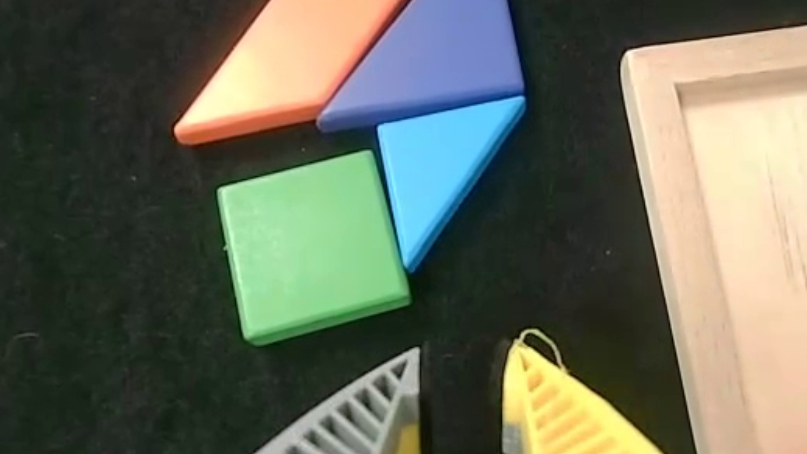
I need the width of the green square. About 0.034 metres
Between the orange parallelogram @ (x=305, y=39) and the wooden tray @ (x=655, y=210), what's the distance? About 0.087 metres
